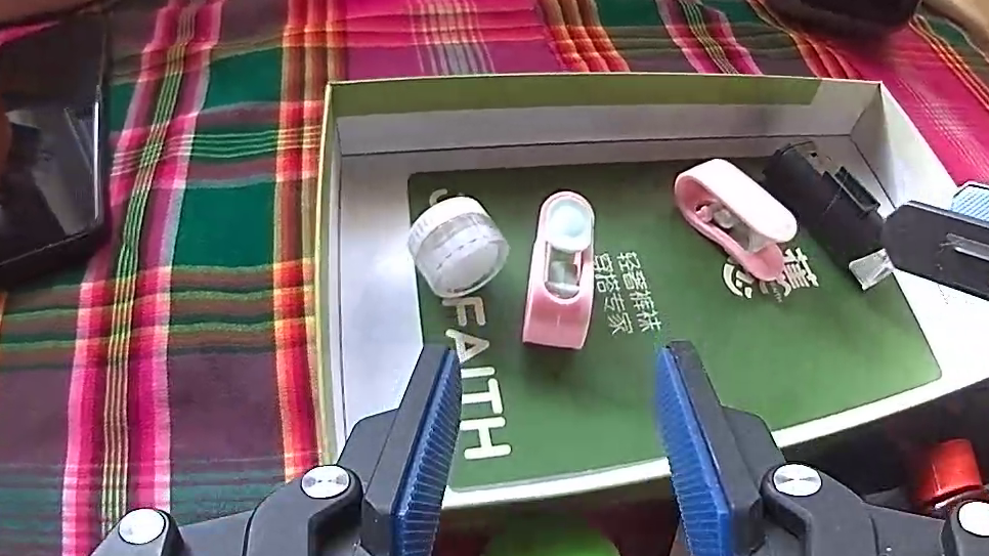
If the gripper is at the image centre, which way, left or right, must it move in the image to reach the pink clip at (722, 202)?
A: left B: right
B: right
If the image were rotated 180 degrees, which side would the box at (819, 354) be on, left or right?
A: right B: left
B: left
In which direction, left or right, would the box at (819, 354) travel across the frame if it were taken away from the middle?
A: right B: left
A: right
